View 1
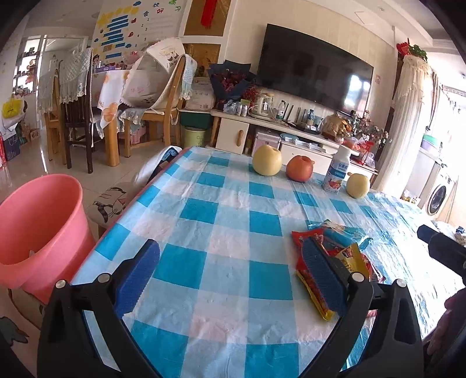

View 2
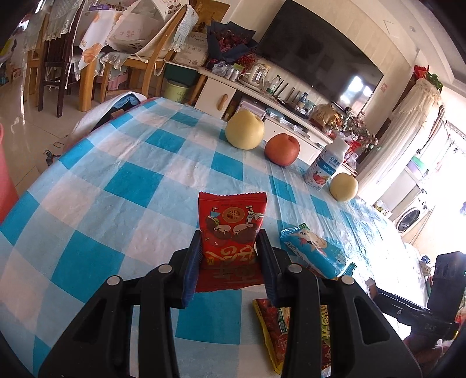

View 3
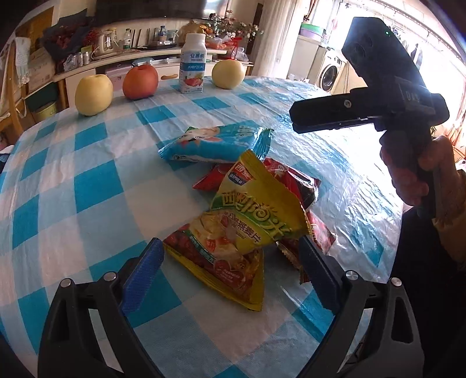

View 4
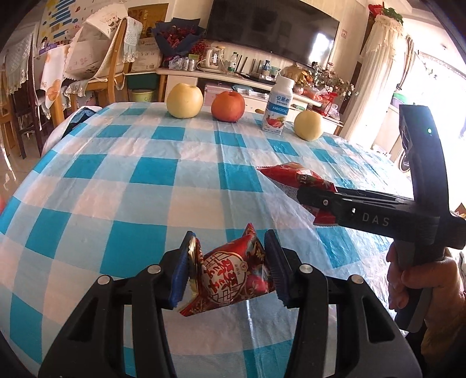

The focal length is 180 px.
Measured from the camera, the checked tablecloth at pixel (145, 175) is 0.203 m away.
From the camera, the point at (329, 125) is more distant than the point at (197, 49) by 0.351 m.
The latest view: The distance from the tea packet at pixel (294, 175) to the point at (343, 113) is 1.974 m.
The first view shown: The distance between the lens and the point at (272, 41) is 1.203 m.
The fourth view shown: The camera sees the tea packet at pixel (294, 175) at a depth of 0.172 m.
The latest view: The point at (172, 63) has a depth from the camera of 1.058 m.
